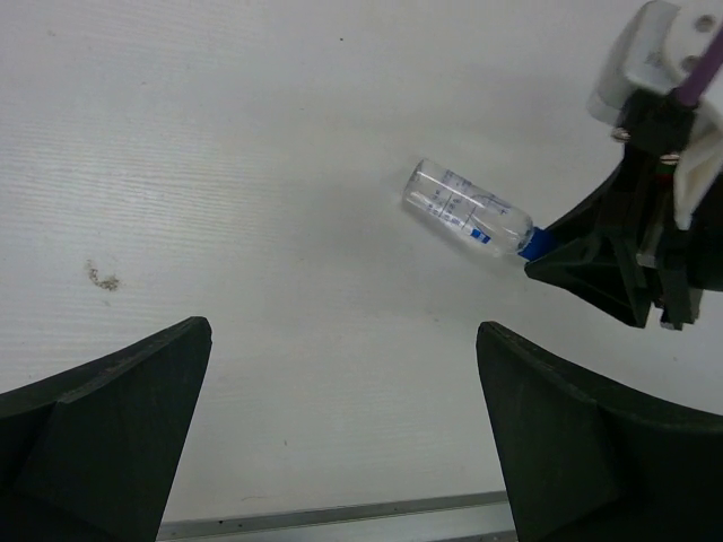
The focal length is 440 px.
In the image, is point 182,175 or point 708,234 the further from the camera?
point 182,175

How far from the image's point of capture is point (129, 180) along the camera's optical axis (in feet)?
0.880

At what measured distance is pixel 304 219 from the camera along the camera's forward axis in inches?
11.67

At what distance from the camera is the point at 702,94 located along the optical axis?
14.3 centimetres

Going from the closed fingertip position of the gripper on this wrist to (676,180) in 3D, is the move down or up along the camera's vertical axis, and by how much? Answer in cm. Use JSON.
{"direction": "up", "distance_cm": 5.6}

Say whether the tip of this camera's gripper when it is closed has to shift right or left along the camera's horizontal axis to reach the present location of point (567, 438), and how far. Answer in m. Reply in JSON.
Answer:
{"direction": "right", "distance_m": 0.046}

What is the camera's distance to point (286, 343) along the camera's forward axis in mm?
282

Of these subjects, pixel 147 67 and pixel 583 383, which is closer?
pixel 583 383

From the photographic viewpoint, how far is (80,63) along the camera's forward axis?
0.269 metres

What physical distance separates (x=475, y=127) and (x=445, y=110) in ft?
0.089

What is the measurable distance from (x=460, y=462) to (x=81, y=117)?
33.1cm

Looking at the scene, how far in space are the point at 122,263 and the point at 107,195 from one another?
0.042 metres

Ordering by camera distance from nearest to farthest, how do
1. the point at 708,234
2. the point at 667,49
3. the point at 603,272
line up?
the point at 667,49 < the point at 708,234 < the point at 603,272

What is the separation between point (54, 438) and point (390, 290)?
0.805ft

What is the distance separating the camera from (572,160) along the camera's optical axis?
0.367 meters

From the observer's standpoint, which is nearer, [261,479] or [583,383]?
[583,383]

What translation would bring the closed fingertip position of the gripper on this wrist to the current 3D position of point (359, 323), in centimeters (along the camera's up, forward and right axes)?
(-1.3, 14.8, 0.7)

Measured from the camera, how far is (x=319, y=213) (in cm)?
30.0

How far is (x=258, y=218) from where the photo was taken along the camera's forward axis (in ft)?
0.944

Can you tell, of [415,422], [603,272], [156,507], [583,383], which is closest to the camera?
[583,383]

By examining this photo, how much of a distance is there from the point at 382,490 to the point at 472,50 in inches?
13.32

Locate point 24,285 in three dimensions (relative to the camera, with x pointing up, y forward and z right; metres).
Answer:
(-0.004, 0.245, -0.187)

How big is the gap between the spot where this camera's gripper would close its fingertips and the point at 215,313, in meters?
0.148

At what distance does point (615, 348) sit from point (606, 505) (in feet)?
1.080

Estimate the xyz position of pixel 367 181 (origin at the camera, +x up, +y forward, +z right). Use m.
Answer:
(0.069, 0.313, 0.008)

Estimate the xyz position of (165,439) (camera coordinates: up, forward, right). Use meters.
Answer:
(-0.043, 0.116, -0.051)

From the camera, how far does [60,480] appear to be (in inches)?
2.98
